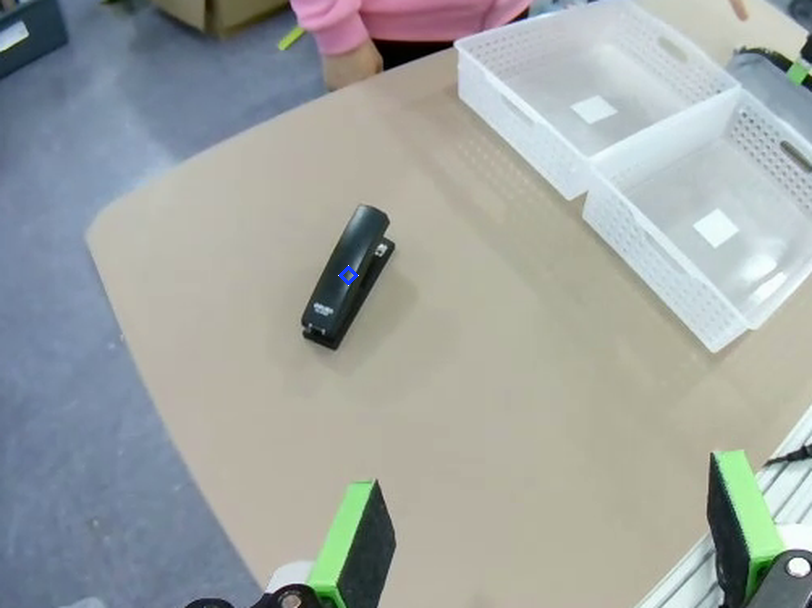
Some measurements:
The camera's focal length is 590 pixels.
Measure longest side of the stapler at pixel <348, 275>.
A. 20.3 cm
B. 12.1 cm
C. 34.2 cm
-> B.
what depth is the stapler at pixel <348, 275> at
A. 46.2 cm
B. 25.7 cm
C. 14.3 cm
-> A.
